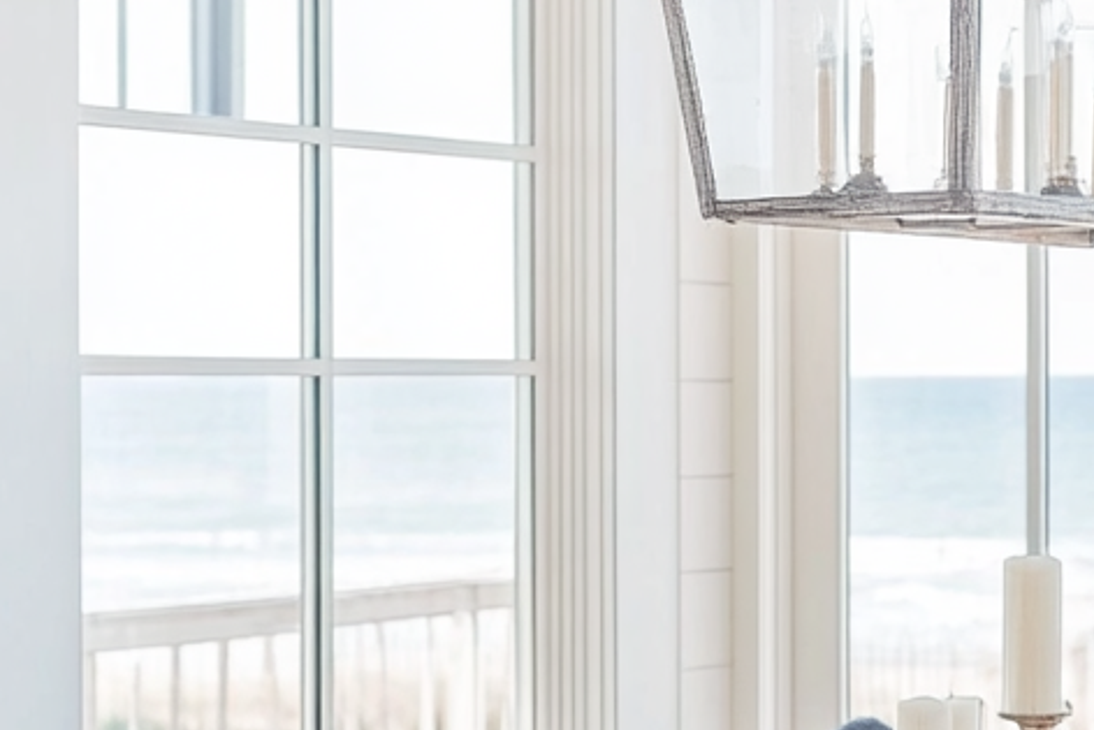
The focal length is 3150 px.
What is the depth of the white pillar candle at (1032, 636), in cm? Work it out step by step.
Edge pixels: (1033, 555), (1032, 716)
Physical size ≈ 17.4 cm
Size in pixels = sqrt((1033 - 1032)^2 + (716 - 555)^2) = 161 px
Depth = focal length * physical size / size in pixels = 3150 * 17.4 / 161 = 340.4 cm
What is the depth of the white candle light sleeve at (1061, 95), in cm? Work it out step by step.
Edge pixels: (1061, 20), (1061, 193)
Physical size ≈ 16.8 cm
Size in pixels = 193 - 20 = 173 px
Depth = focal length * physical size / size in pixels = 3150 * 16.8 / 173 = 305.9 cm
